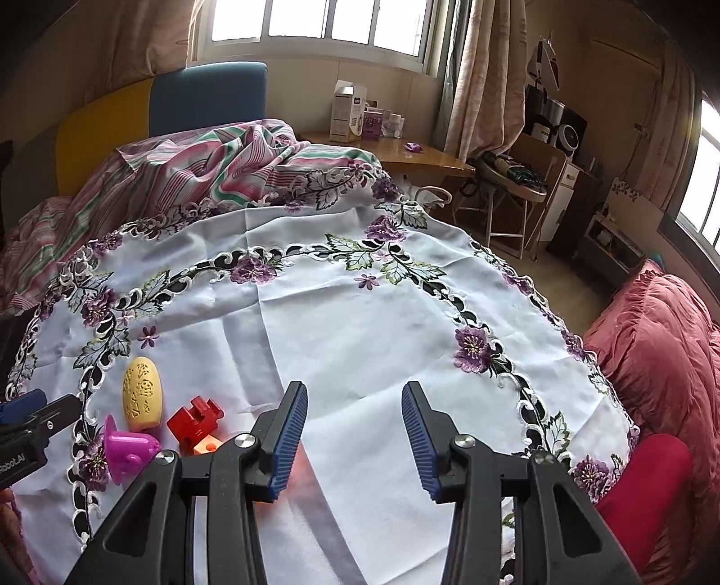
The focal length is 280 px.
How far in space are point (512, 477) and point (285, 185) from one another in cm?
47.1

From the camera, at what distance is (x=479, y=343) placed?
27.9cm

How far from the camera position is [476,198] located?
1.43 m

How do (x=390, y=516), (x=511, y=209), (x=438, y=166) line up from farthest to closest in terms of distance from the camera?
(x=511, y=209) → (x=438, y=166) → (x=390, y=516)

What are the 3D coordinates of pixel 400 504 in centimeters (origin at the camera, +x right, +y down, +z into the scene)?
(3.3, 13.6, 16.3)

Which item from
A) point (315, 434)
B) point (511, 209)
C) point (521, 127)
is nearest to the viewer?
point (315, 434)

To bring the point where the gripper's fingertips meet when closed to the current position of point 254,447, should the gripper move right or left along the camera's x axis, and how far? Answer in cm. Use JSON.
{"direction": "left", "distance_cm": 3.1}

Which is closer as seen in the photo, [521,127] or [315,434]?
[315,434]

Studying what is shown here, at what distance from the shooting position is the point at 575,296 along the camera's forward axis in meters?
1.35

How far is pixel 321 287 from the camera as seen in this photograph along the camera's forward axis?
0.31m

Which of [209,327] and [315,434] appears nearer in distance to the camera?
[315,434]

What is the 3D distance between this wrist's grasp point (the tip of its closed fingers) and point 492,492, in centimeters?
8.4

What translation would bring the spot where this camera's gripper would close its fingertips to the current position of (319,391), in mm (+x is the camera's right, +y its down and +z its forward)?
(-30, 28, 96)

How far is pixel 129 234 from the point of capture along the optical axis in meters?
0.34

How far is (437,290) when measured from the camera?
1.118 feet

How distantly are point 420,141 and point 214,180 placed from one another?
1.20 m

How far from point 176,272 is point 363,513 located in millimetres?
338

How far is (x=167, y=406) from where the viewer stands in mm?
192

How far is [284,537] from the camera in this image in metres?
0.14

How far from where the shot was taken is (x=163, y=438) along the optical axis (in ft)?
0.56

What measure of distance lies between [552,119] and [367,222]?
2030 millimetres

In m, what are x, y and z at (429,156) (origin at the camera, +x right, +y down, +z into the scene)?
(0.273, -0.571, 0.856)

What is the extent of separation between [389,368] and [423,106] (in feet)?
4.64

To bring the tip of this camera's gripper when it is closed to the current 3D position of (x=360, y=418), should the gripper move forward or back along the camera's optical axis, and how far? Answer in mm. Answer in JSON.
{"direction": "forward", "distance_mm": 83}

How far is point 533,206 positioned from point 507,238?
28.4 centimetres

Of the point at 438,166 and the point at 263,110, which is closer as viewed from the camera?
the point at 263,110

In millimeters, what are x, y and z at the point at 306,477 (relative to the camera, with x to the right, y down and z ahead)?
(-34, 117, 172)
